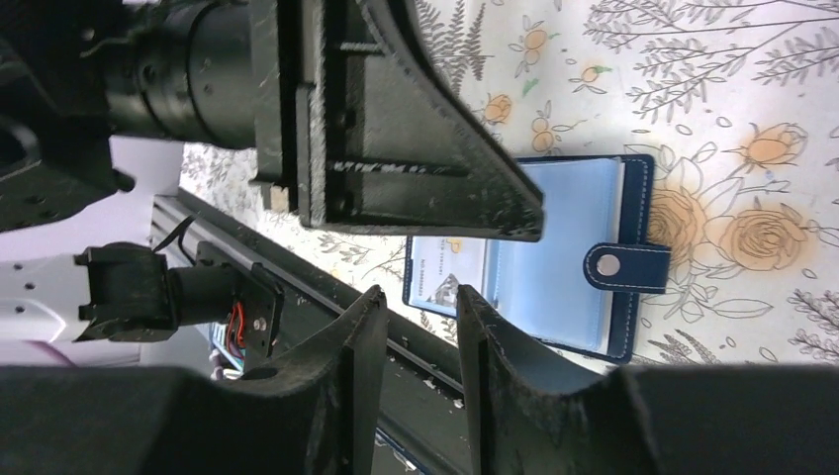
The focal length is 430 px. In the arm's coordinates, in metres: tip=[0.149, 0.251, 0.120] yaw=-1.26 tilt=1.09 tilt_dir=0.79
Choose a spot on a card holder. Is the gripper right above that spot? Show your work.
Card holder: pixel (599, 272)
Where the gripper would land: (548, 282)
Gap right in the picture ≈ 0.030 m
Gap up in the picture ≈ 0.006 m
Picture right, in the arm's axes = (cos(yaw), sin(yaw)) = (cos(-1.26), sin(-1.26)) = (0.306, -0.952)
Picture up, in the arm's axes = (-sin(yaw), cos(yaw)) = (0.952, 0.306)
Move = gap right × picture right + gap up × picture up = 0.030 × (0.306, -0.952) + 0.006 × (0.952, 0.306) = (0.015, -0.027) m
New position = tip + move = (0.149, 0.251) + (0.015, -0.027) = (0.164, 0.224) m
Distance to move = √(0.015² + (-0.027)²) = 0.031 m
Lined up (within 0.02 m)? 0.031 ≥ 0.02, so no
